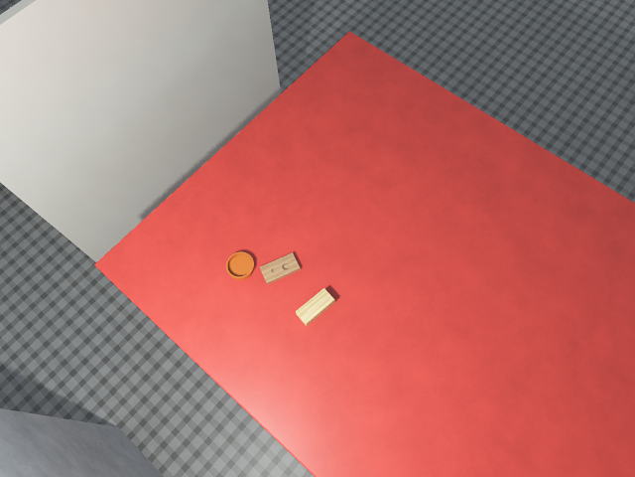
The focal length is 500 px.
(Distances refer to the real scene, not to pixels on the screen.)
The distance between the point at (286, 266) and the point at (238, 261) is 3.6 inches.
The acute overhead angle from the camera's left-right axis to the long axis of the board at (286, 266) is 25°.
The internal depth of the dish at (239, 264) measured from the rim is 0.4 inches.
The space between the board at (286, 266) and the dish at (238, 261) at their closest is 0.4 inches.
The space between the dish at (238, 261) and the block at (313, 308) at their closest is 4.5 inches.
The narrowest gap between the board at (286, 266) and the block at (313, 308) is 2.4 inches.
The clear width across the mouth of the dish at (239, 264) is 1.8 inches.
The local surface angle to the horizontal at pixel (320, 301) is 1°.
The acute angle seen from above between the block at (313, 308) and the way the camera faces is 54°.
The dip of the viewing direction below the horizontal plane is 66°.
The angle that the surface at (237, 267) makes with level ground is 0°.
